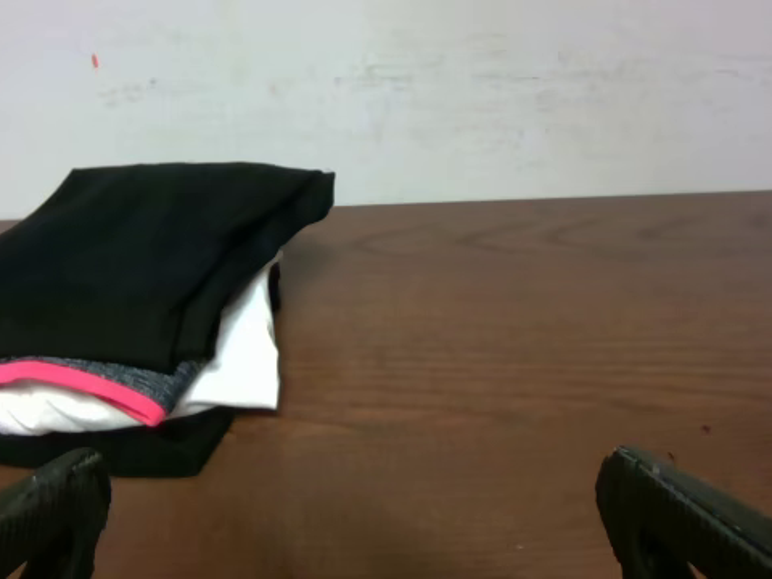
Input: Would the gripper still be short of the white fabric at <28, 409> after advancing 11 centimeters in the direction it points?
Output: yep
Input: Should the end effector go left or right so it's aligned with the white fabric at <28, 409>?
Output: left
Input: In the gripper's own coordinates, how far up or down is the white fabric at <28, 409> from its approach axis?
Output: 11.2 centimeters down
